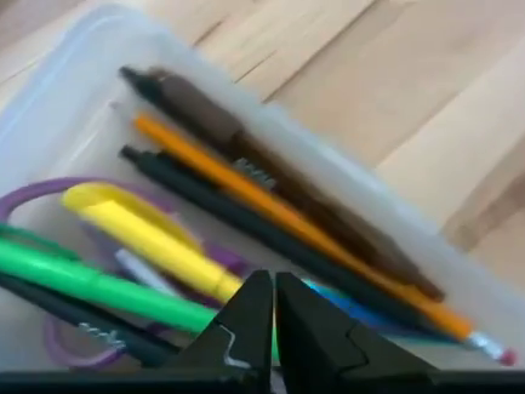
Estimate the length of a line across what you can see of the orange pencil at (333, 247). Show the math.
Real span ≈ 18.1 cm
Endpoints: (134, 119), (512, 362)
Apparent span = √((512 − 134)² + (362 − 119)²) = 449 px
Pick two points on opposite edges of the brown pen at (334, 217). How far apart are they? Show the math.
Real span ≈ 15.4 cm
Endpoints: (143, 72), (441, 298)
Apparent span = √((441 − 143)² + (298 − 72)²) = 374 px
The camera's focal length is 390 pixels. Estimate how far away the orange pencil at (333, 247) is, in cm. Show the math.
Depth = focal length × real span ÷ apparent span = 390 × 18.1 ÷ 449 = 15.7 cm
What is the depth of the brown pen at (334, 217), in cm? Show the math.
Depth = focal length × real span ÷ apparent span = 390 × 15.4 ÷ 374 = 16.1 cm
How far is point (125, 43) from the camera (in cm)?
17.4
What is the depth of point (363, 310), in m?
0.15
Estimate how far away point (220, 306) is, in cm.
14.4
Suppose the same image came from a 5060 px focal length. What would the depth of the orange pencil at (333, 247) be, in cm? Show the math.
Depth = focal length × real span ÷ apparent span = 5060 × 18.1 ÷ 449 = 204.0 cm
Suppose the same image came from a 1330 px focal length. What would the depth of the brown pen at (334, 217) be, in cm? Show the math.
Depth = focal length × real span ÷ apparent span = 1330 × 15.4 ÷ 374 = 54.8 cm
